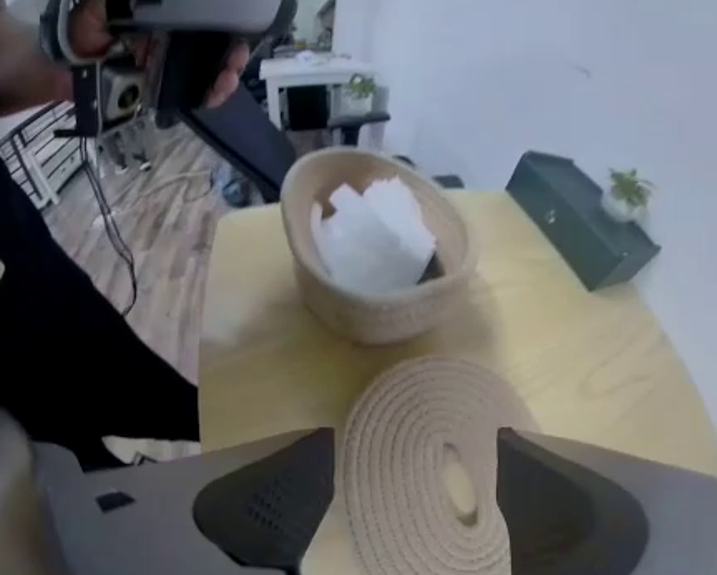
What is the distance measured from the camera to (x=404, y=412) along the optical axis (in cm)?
18.2

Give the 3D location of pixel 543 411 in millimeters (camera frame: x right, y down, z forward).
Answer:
(163, 112, 173)

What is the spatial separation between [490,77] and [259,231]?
2.261 feet

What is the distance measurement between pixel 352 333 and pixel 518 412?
15.9 cm

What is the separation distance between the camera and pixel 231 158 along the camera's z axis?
464mm

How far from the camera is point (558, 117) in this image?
1.177ft

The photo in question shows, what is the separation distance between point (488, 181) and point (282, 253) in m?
0.613

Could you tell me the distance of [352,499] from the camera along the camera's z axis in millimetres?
147

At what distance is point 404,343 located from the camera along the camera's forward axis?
0.727 feet

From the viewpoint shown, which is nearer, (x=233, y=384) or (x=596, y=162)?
(x=233, y=384)

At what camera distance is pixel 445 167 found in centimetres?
83.4

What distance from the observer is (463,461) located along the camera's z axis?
0.512 feet

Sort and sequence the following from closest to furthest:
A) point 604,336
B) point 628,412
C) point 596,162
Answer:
point 628,412
point 604,336
point 596,162

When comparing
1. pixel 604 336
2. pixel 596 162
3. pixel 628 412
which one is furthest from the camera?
pixel 596 162

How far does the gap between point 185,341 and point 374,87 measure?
123.1 centimetres

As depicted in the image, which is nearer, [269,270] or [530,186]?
[269,270]

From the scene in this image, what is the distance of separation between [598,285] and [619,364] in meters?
0.110

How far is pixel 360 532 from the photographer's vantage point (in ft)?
0.432

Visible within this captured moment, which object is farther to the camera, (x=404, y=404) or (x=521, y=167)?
(x=521, y=167)

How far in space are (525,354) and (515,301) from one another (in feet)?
0.216

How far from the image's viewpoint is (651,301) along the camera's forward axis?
0.234m

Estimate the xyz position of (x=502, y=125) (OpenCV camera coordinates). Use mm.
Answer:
(340, -425, 523)

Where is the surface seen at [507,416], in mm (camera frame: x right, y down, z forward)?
(121, 109, 172)
